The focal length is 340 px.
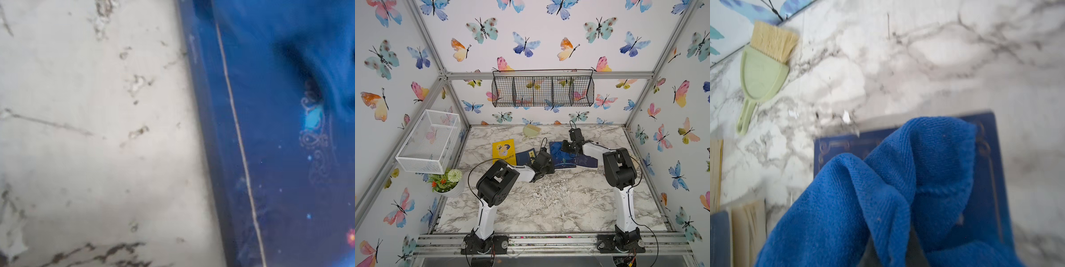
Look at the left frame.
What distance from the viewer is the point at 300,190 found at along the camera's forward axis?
4.05 inches

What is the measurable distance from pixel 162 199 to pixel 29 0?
0.206ft

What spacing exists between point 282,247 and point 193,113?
47mm

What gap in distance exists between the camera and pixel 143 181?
0.102 m

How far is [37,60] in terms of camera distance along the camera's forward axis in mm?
102

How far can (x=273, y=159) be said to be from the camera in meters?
0.103

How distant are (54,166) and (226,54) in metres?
0.056

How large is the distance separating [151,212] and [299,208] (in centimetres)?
4.5

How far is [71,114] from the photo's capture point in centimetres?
10.2

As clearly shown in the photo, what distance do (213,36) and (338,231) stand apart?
0.231 feet

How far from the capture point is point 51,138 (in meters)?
0.099

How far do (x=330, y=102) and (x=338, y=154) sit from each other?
17 mm

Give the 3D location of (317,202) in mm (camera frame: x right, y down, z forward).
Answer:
(45, 21, 103)

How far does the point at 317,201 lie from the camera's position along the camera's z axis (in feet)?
0.339

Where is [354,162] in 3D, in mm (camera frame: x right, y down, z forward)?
(61, 9, 108)

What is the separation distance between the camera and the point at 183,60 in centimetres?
11.3

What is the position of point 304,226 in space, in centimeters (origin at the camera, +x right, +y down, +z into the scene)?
(4.0, 2.7, 10.1)

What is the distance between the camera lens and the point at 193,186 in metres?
0.105
